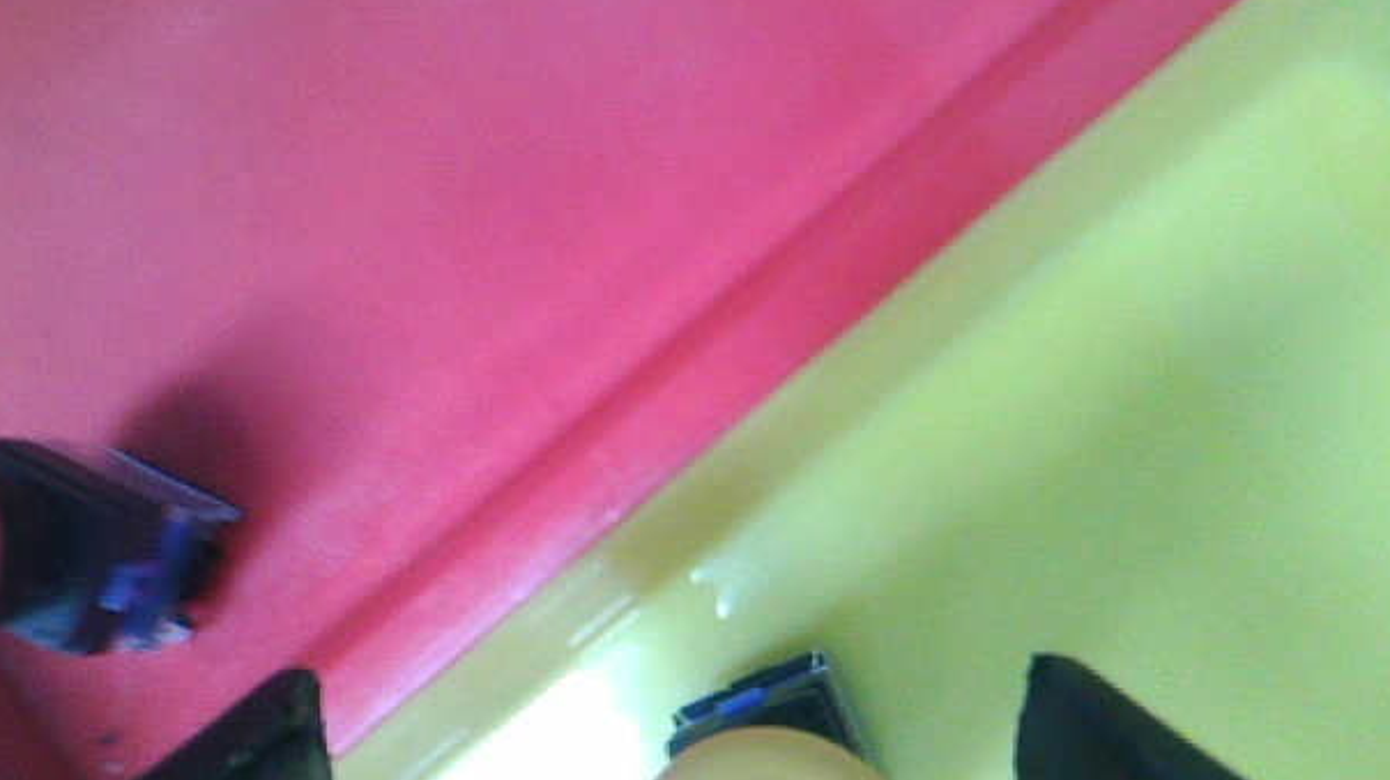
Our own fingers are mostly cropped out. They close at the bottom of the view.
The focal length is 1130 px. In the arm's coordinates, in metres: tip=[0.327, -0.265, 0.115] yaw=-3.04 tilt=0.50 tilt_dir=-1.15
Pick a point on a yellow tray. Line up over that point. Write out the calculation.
Yellow tray: at (1114, 442)
Spot straight below the gripper: (782, 669)
Gap right in the picture ~ 0.061 m
Gap up in the picture ~ 0.041 m
Picture right, in the arm's axes = (cos(yaw), sin(yaw)) = (cos(-3.04), sin(-3.04)) = (-0.995, -0.101)
Picture up, in the arm's axes = (-sin(yaw), cos(yaw)) = (0.101, -0.995)
Move = gap right * picture right + gap up * picture up = 0.061 * (-0.995, -0.101) + 0.041 * (0.101, -0.995) = (-0.057, -0.047) m
Goal = tip + move = (0.327, -0.265) + (-0.057, -0.047) = (0.270, -0.312) m
Distance to move = sqrt((-0.057)**2 + (-0.047)**2) = 0.074 m
Lined up to begin with (within 0.02 m)? 0.074 >= 0.02, so no
